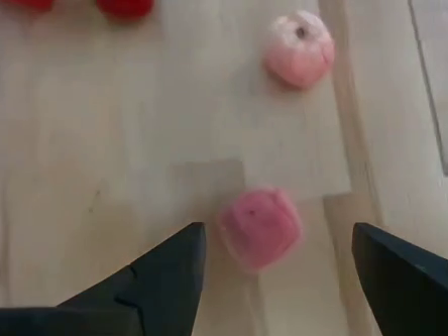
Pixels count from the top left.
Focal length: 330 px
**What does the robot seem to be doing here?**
It seems to be reaching down to pick up a small object.

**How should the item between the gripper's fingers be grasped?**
Gently, with a light squeeze

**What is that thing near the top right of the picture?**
It is a small, rounded, pale pink object with a dark spot on it, a bit like a fruit or berry.

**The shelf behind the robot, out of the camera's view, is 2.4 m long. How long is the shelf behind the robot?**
The shelf behind the robot is 2.4 m long.

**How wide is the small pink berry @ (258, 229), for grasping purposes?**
Just about 28 millimeters.

